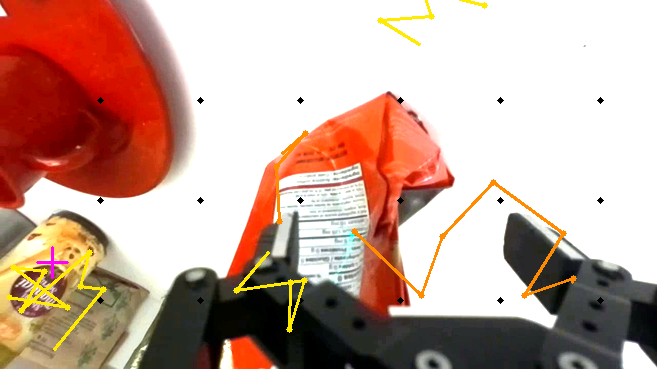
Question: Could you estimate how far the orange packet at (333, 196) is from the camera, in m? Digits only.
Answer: 0.190

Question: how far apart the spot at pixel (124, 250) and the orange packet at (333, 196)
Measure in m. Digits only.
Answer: 0.390

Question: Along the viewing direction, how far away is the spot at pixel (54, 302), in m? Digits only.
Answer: 0.400

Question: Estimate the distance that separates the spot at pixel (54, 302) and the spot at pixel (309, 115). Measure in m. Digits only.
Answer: 0.364

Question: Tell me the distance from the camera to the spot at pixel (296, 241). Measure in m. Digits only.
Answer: 0.136

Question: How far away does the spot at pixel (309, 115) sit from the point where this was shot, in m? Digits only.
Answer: 0.237

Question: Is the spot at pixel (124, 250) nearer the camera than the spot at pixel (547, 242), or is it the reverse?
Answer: spot at pixel (547, 242)

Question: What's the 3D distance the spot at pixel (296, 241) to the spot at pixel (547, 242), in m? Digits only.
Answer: 0.089

